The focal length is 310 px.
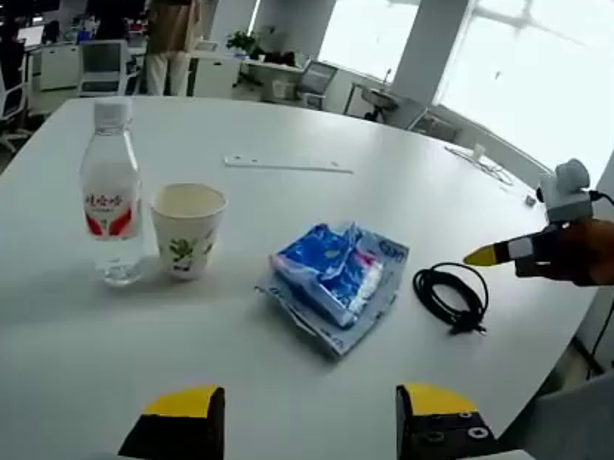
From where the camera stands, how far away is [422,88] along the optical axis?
2.758 metres

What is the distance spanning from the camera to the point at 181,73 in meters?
2.289

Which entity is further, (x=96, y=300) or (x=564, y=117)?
(x=564, y=117)

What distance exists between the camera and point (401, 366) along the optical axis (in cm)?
27.4

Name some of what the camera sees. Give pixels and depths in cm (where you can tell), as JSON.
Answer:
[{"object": "flat white strip", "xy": [287, 166], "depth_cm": 61.7}, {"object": "round white desk", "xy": [52, 374]}, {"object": "blue packet", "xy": [336, 277], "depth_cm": 31.6}, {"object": "coiled black cable", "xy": [453, 296]}, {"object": "water bottle", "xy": [111, 200]}, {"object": "paper cup", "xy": [187, 231], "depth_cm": 26.1}]

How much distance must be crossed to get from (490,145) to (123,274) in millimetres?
2761

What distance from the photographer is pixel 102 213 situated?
0.705ft

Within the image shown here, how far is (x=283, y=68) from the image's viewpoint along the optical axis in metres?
3.193

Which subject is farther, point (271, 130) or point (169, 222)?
point (271, 130)

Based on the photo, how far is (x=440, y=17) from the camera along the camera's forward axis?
2.409 meters

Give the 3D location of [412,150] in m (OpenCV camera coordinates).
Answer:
(0.394, -0.306, 1.112)

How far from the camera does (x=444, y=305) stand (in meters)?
0.358

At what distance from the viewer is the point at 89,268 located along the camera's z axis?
0.267 metres

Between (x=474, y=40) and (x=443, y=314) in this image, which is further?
(x=474, y=40)

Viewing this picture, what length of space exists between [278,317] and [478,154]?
5.789 ft

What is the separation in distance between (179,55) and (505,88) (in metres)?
2.746

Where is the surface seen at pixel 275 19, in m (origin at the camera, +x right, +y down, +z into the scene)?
(-0.630, -4.238, 5.254)

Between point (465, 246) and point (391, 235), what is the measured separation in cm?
17.5
